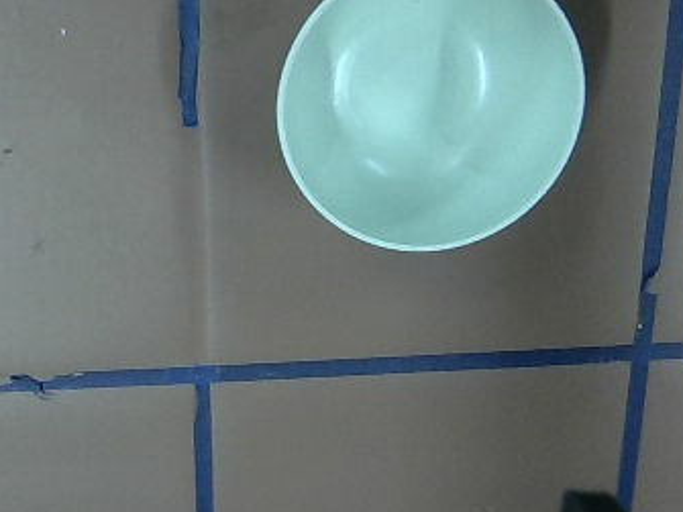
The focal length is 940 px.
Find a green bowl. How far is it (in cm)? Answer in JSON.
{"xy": [433, 80], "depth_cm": 45.9}
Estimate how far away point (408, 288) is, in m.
0.497
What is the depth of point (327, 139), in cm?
45.4
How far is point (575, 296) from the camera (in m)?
0.499
